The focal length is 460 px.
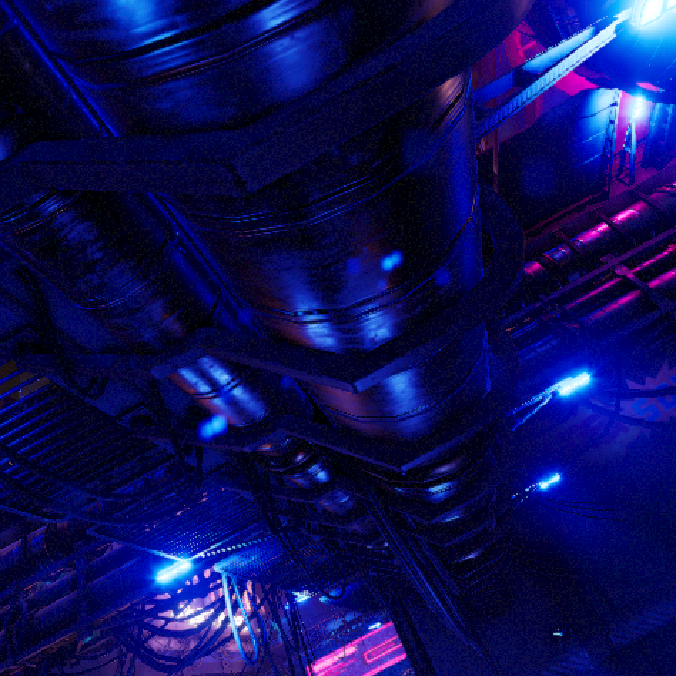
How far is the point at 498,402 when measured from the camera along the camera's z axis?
389cm

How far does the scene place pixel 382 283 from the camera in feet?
7.74

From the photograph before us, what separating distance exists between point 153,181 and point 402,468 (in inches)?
119

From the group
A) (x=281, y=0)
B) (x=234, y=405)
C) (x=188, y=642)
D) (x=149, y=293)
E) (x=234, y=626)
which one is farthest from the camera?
(x=188, y=642)

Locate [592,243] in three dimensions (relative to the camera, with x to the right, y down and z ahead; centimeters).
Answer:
(869, -327, 1611)

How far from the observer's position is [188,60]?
1.41 metres

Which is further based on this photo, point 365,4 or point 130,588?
point 130,588

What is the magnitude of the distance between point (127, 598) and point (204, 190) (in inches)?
626

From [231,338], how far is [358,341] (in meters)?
0.92

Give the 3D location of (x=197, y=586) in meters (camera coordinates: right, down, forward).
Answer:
(-4.76, 8.35, 15.21)

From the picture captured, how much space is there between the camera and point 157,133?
1686 millimetres

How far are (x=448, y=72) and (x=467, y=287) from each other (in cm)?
156

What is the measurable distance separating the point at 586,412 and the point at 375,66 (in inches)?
1139

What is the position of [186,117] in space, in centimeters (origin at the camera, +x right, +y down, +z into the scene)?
(-54, -78, 157)

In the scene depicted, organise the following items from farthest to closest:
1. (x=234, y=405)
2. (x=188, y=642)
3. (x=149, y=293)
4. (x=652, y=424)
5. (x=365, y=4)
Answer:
1. (x=188, y=642)
2. (x=652, y=424)
3. (x=234, y=405)
4. (x=149, y=293)
5. (x=365, y=4)

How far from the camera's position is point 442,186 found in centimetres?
216

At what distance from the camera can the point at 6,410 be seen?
4.59 m

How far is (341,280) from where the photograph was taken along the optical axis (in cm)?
227

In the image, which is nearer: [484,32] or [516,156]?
[484,32]

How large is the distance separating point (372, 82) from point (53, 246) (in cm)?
195

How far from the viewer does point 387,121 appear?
1736 millimetres

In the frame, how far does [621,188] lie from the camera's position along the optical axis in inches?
654

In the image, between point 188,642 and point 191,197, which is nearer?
point 191,197
